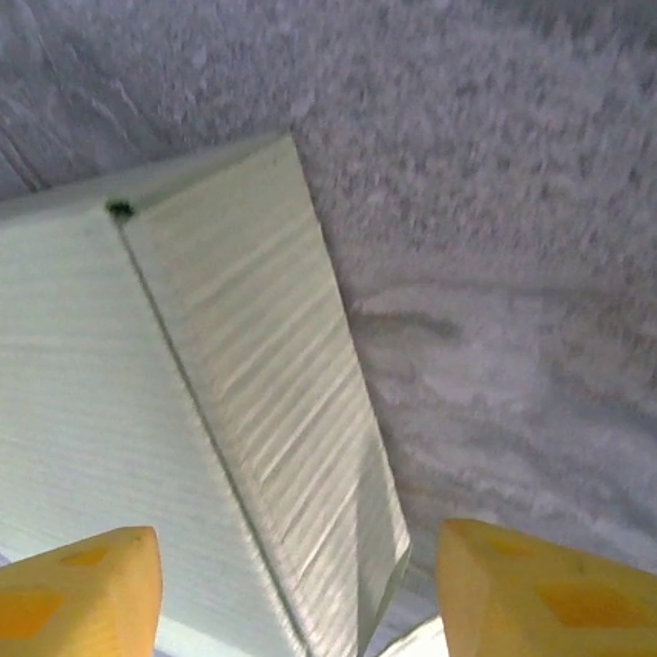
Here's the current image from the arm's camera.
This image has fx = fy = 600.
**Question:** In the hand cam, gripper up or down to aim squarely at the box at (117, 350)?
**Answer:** up

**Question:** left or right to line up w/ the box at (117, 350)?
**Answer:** left

